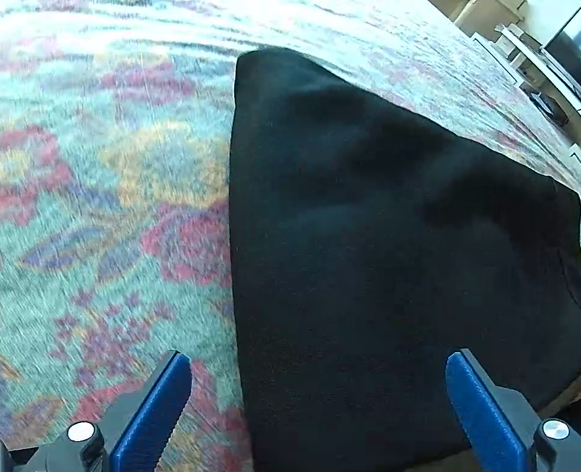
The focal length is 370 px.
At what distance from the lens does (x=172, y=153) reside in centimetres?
20.1

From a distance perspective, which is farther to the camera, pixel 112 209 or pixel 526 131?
pixel 526 131

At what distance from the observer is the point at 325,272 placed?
163 millimetres

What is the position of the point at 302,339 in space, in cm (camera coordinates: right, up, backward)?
(0.4, -4.1, -14.4)

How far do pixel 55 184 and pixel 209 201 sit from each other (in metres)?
0.083

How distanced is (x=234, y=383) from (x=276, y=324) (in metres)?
0.031

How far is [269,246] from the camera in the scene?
0.537 feet

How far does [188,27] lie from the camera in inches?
11.73

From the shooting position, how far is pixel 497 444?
2.71 inches

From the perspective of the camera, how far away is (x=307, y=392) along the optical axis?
0.133 meters

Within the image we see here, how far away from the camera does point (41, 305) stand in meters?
0.125

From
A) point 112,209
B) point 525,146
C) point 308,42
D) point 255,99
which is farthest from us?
point 525,146

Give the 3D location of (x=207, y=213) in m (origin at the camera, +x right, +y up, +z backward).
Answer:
(-0.043, 0.012, -0.188)

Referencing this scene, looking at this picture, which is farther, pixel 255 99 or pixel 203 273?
pixel 255 99

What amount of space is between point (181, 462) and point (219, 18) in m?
0.379

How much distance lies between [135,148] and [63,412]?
0.464ft

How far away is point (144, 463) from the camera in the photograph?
7.3 centimetres

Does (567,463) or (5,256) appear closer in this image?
(567,463)

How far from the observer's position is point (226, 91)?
25.6cm

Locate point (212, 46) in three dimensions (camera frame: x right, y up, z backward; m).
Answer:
(-0.069, 0.164, -0.286)

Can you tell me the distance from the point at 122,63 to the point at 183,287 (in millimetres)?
182

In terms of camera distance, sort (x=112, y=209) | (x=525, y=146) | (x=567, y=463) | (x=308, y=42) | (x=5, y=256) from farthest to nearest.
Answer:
(x=525, y=146) > (x=308, y=42) > (x=112, y=209) > (x=5, y=256) > (x=567, y=463)

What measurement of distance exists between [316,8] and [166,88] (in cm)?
36.1
